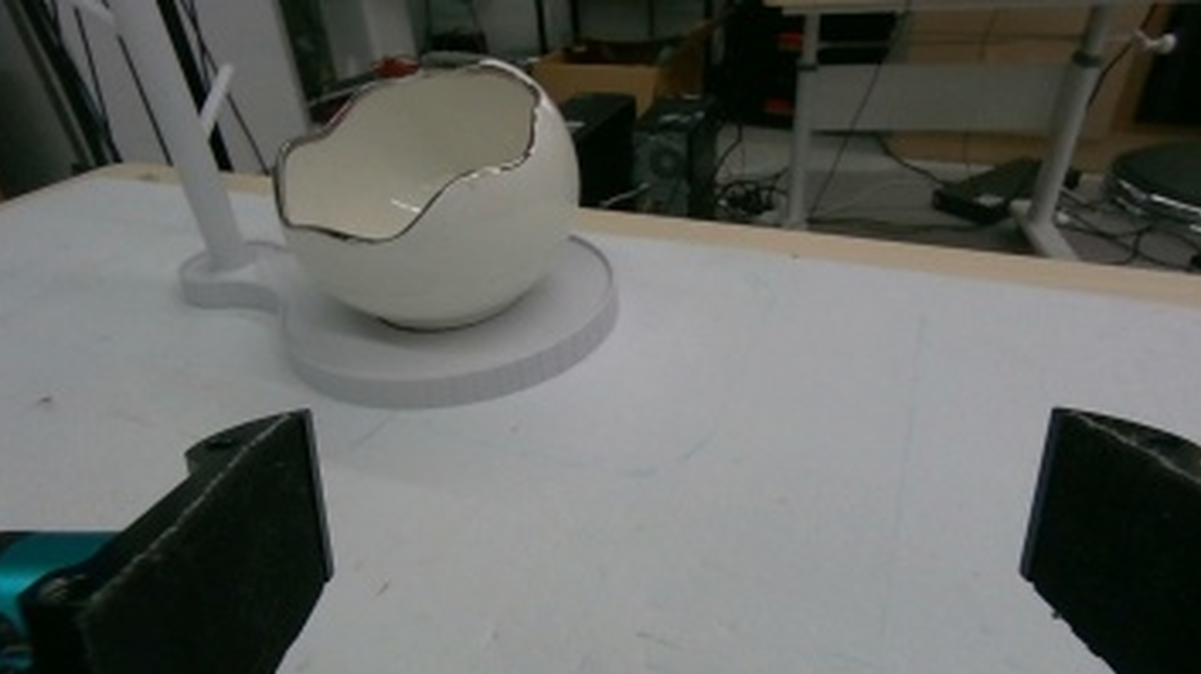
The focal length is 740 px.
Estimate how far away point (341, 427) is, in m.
0.309
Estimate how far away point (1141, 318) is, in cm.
33.8
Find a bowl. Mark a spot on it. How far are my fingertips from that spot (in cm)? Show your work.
Where the fingertips would meet: at (653, 450), depth ≈ 11.2 cm
Bowl: at (467, 182), depth ≈ 28.1 cm
Forward = object depth − fingertip depth = 28.1 − 11.2 = 16.9 cm
Right of the fingertips ≈ -5.7 cm
Down from the fingertips ≈ -9.2 cm
Straight-line distance = √(forward² + right² + down²) = √(16.9² + (-5.7)² + (-9.2)²) = 20.1 cm
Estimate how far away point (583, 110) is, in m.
1.812
